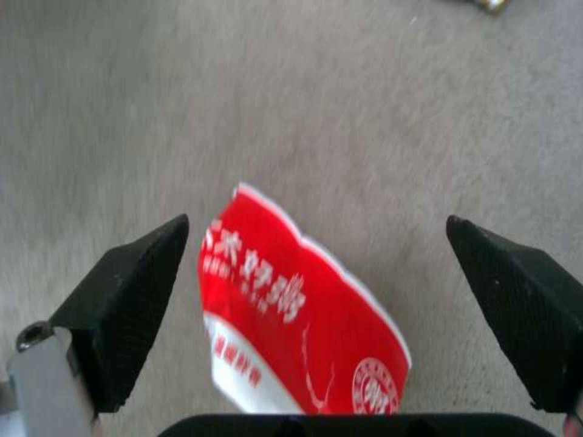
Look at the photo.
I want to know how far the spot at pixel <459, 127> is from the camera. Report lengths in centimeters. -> 25.2
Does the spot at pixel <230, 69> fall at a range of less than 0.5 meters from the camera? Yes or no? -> Yes
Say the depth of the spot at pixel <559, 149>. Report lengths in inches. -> 10.0
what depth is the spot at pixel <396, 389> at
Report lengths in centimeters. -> 21.9
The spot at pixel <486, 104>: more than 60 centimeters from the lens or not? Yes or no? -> No
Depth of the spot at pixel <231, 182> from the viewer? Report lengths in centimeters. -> 23.8
